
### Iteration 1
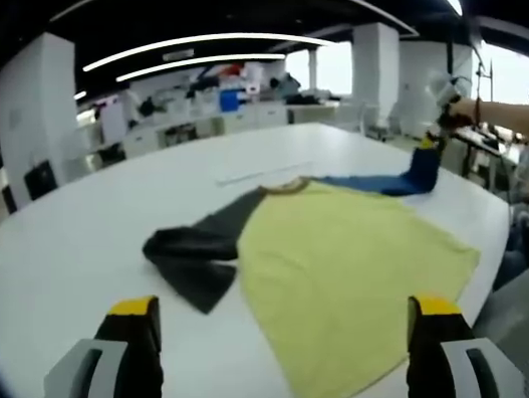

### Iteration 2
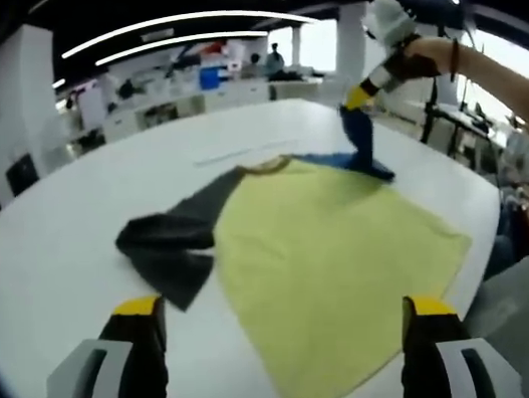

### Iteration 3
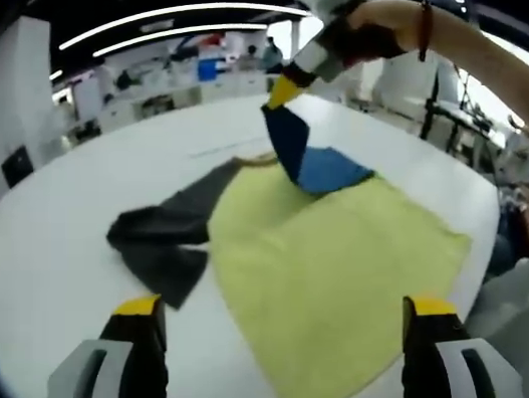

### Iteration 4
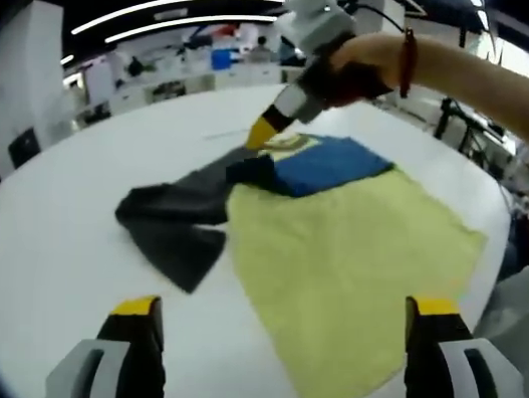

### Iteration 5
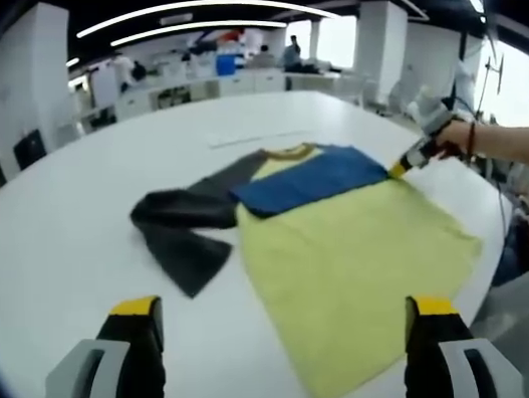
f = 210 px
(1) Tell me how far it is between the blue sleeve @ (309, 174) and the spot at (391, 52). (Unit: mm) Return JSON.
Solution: {"answer_mm": 4533}
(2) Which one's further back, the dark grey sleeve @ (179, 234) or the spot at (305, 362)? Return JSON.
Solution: {"answer": "dark grey sleeve @ (179, 234)"}
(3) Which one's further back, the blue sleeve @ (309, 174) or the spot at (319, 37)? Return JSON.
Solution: {"answer": "spot at (319, 37)"}
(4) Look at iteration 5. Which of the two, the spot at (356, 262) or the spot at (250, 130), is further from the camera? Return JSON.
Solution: {"answer": "spot at (250, 130)"}
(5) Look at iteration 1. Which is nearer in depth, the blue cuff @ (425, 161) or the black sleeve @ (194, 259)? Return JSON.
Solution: {"answer": "black sleeve"}
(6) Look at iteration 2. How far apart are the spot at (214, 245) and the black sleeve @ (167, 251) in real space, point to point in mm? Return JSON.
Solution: {"answer_mm": 67}
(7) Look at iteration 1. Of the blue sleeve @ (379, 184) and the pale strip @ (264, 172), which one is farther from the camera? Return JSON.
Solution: {"answer": "pale strip"}
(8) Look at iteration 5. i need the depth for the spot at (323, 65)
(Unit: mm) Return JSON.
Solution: {"answer_mm": 3639}
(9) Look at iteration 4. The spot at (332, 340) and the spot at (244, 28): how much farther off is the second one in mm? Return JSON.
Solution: {"answer_mm": 4563}
